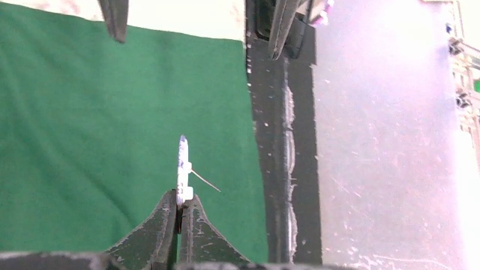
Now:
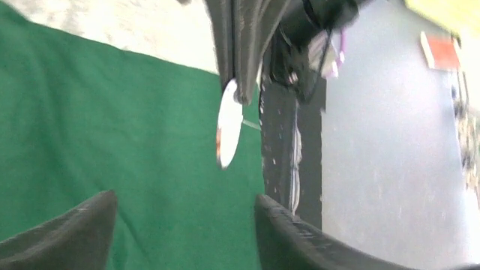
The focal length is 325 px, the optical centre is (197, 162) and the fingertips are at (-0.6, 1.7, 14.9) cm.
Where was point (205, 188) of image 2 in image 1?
[197, 160]
